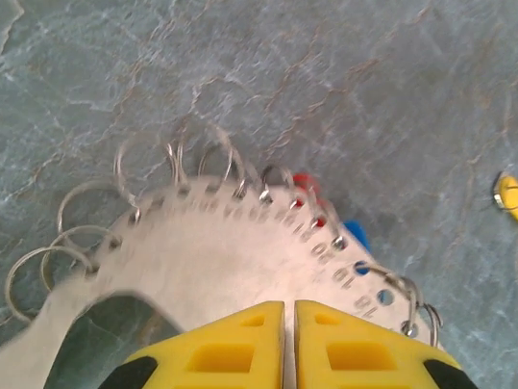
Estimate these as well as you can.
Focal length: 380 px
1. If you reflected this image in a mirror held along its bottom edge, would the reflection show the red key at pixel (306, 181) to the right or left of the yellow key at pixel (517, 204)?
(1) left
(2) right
1
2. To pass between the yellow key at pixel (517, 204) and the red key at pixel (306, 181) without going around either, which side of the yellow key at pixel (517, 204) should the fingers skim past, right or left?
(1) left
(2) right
1
